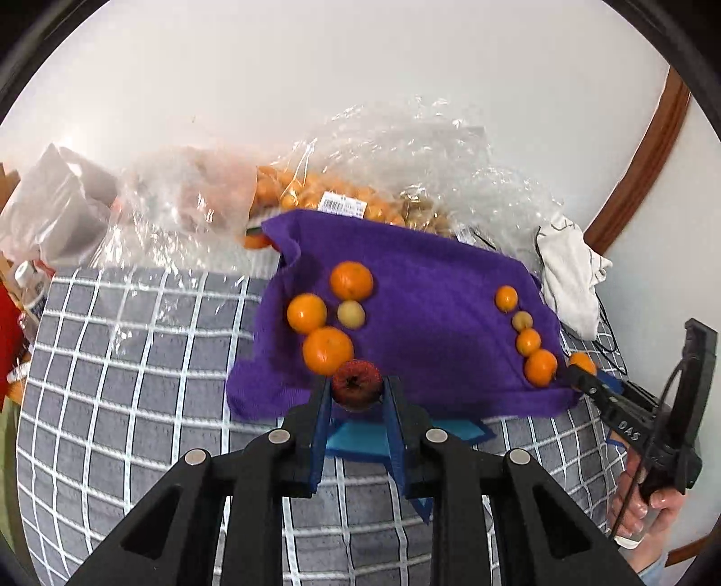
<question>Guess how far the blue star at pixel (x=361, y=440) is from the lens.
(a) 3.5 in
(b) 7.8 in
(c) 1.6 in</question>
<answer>b</answer>
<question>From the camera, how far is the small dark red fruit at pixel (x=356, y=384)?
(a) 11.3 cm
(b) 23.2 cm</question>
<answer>a</answer>
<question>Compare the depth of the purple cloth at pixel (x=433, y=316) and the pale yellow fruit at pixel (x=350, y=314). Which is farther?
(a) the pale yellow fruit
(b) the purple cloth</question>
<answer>b</answer>
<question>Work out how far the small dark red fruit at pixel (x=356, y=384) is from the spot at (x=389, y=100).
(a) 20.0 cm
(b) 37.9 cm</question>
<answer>b</answer>
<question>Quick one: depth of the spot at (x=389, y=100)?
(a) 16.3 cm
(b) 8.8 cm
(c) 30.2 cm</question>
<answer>c</answer>
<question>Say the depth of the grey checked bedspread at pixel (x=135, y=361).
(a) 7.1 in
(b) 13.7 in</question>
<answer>a</answer>
